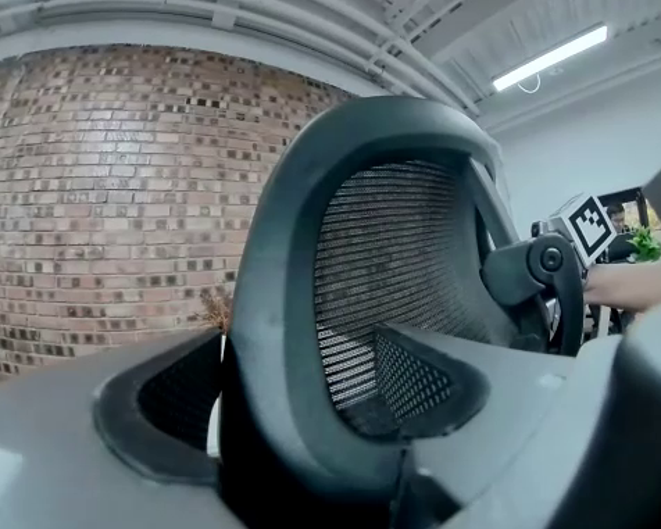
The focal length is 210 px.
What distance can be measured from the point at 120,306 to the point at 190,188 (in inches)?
23.83

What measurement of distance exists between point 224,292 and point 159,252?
1.111 ft

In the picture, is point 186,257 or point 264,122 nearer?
point 186,257

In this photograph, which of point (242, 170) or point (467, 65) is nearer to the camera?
point (242, 170)

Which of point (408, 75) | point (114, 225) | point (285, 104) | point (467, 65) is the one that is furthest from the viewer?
point (467, 65)

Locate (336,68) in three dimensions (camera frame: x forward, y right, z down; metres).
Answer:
(1.257, 0.105, -1.557)

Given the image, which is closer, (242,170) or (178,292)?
(178,292)

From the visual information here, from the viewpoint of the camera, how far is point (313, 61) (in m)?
1.137

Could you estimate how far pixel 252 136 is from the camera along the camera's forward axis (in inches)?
36.47

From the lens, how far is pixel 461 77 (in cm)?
172.2

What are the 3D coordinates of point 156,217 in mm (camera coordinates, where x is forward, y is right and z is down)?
(691, -735, -179)

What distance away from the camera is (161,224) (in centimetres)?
70.8

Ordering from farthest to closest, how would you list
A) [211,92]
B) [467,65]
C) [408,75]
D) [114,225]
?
[467,65] > [408,75] > [211,92] > [114,225]

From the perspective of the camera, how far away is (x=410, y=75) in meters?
1.307

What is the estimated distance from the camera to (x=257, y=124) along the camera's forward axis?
0.941 m

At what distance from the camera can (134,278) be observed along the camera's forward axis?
65.0 centimetres

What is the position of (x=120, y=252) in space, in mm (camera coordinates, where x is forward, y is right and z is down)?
(610, -852, -17)

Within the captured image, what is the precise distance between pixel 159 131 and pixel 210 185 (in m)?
0.381

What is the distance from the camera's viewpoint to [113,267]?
1.952 feet

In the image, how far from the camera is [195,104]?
73.4cm

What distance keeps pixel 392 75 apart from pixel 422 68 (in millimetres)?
329

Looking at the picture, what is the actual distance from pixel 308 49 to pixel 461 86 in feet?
6.814

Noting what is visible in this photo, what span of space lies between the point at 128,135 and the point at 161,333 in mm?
922
